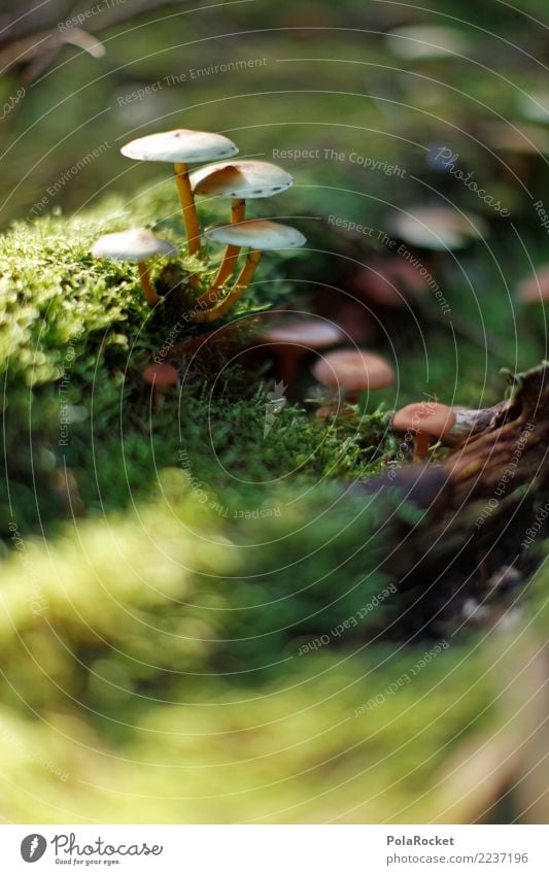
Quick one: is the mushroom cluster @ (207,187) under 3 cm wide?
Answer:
no
